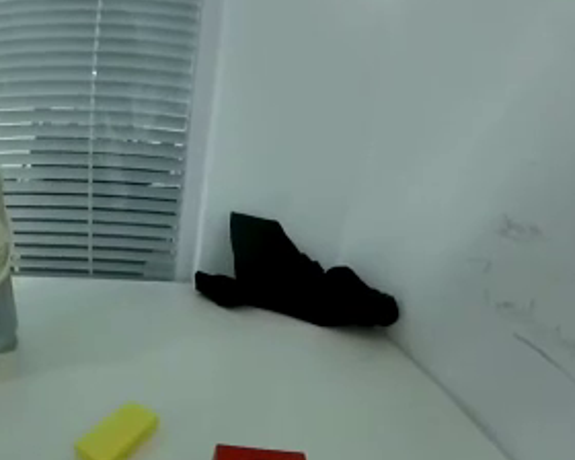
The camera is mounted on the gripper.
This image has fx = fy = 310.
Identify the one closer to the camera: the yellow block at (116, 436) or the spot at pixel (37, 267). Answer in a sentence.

Between the yellow block at (116, 436) and the spot at pixel (37, 267), the one closer to the camera is the yellow block at (116, 436).

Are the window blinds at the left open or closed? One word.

Open

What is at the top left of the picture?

A window with blinds

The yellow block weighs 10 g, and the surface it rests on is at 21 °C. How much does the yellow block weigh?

The yellow block weighs 10 g.

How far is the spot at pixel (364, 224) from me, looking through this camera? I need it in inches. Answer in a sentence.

In camera coordinates, the spot at pixel (364, 224) has a depth of 22.5in.

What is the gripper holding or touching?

No gripper can be seen in the photo, and nothing is visibly being held.

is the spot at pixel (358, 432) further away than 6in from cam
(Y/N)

Y

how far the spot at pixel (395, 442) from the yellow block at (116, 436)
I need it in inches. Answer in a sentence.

The distance separating the spot at pixel (395, 442) and the yellow block at (116, 436) is roughly 9.7in.

